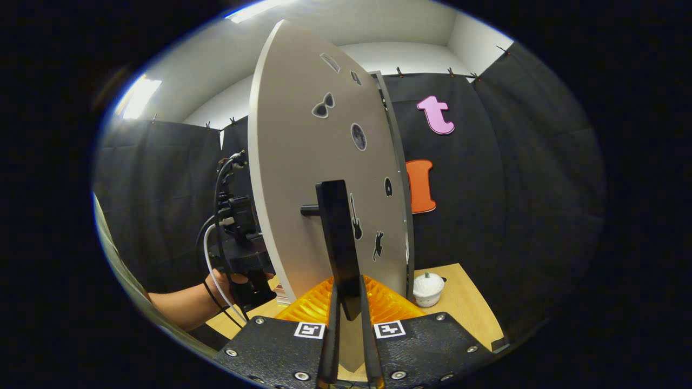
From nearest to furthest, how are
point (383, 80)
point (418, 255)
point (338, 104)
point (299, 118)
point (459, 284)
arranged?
point (299, 118) < point (338, 104) < point (383, 80) < point (459, 284) < point (418, 255)

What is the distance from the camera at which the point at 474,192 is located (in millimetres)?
634

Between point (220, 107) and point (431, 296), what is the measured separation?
6.319 ft

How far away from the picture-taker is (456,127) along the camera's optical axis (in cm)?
60.5

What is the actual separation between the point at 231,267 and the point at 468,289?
760 mm

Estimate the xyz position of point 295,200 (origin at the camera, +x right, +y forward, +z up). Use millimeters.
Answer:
(-41, 133, -1)

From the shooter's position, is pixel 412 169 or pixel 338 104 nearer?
pixel 338 104

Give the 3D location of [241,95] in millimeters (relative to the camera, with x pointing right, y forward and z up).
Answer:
(-837, 948, 932)

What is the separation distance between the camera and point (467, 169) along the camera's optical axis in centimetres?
62.7

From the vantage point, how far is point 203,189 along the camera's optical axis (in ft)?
2.740

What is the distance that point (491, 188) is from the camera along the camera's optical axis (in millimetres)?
611

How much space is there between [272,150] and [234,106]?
141.7cm

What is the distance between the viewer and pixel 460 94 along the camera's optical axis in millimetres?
565

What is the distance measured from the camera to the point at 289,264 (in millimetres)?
117

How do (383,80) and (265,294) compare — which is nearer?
(265,294)

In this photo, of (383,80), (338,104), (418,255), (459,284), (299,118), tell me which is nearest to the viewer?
(299,118)

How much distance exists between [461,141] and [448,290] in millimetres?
718

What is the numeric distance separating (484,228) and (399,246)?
2.126 ft

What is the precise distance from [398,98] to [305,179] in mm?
733

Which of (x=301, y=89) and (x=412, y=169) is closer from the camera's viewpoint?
(x=301, y=89)

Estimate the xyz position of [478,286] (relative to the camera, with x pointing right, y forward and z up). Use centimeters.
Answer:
(77.9, 68.2, -59.1)

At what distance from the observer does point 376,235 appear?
0.793 ft

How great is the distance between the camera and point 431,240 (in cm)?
70.8
